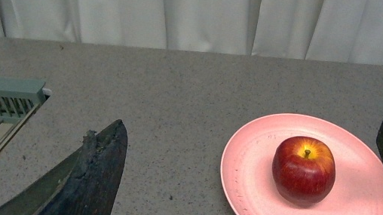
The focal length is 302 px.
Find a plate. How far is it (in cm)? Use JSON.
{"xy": [252, 192], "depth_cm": 39.6}
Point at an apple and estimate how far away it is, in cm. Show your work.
Location: (304, 170)
Opposite edges: (299, 200), (308, 137)
Size in pixels = sqrt((308 - 299)^2 + (200 - 137)^2) = 64 px
Real size ≈ 7.8 cm
Distance = focal length * real size / size in pixels = 302 * 7.8 / 64 = 36.8 cm
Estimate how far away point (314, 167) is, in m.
0.35
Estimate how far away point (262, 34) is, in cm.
67.8
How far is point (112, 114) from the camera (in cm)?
51.9
